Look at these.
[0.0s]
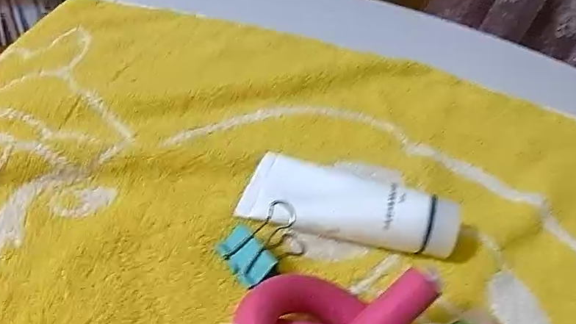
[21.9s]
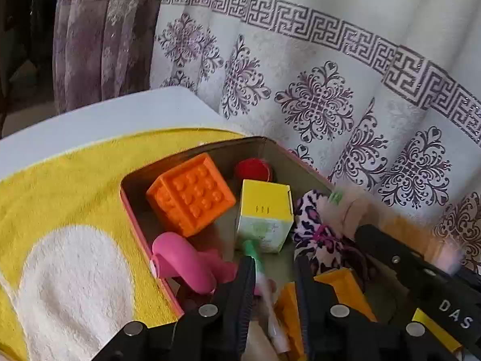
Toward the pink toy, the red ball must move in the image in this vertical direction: down.
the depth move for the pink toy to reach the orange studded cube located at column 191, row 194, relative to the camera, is farther
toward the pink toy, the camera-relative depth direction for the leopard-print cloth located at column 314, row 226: closer
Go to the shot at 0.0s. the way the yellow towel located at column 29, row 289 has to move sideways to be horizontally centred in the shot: right.
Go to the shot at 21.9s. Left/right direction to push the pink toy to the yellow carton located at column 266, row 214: right.
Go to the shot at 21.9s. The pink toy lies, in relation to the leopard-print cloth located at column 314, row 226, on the left side of it in the image.
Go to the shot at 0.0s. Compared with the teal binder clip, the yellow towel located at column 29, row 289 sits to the left in the photo.
